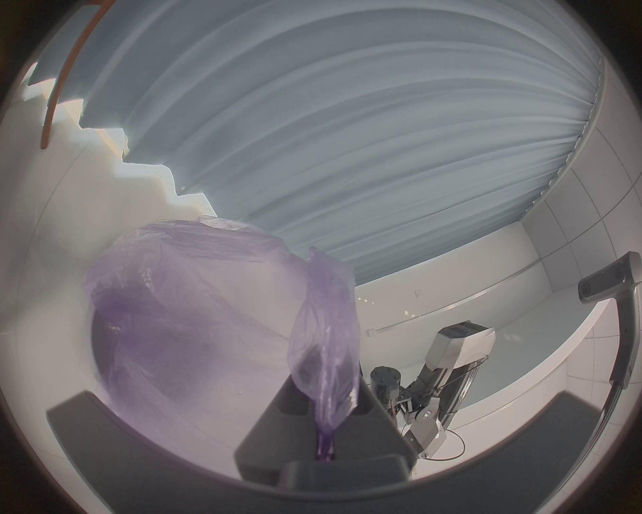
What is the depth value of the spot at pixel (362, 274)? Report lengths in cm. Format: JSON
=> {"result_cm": 170.4}
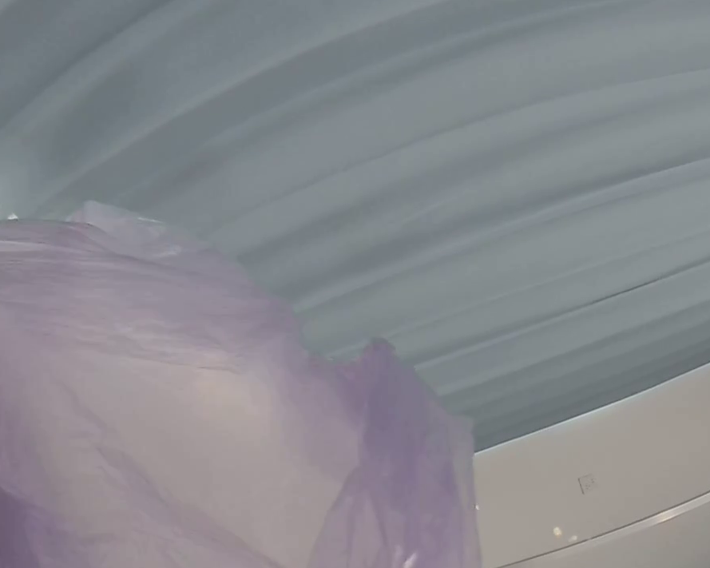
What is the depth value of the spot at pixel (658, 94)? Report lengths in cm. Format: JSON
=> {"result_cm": 56.8}
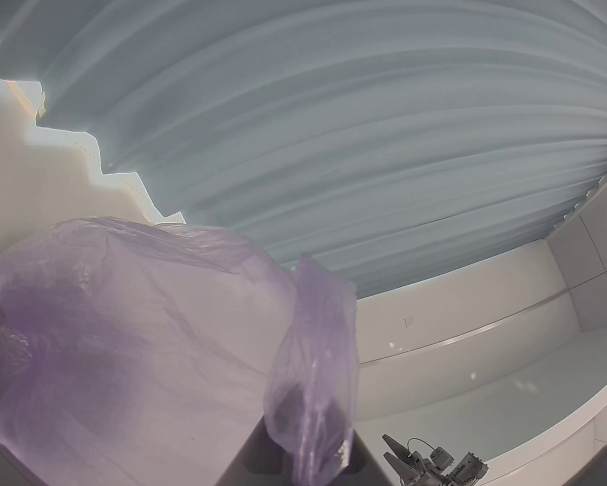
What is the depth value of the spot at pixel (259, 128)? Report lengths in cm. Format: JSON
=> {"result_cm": 55.4}
